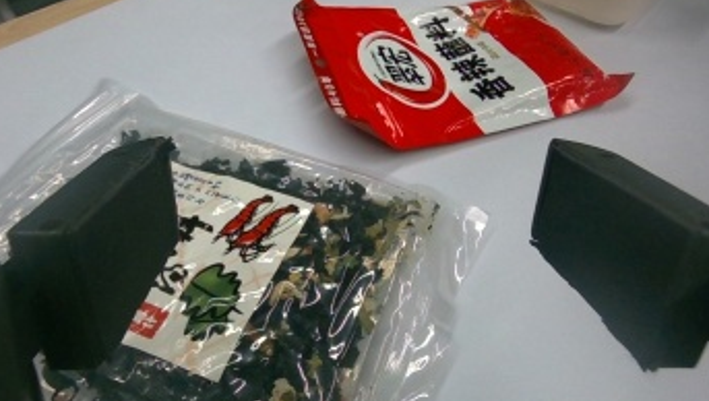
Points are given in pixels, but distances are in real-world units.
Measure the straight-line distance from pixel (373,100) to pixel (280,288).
about 6.0 in
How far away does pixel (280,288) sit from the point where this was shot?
about 7.9 in
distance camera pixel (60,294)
about 2.4 in
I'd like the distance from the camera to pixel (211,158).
about 10.4 in
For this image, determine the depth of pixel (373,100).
about 11.8 in
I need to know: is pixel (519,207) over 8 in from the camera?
yes
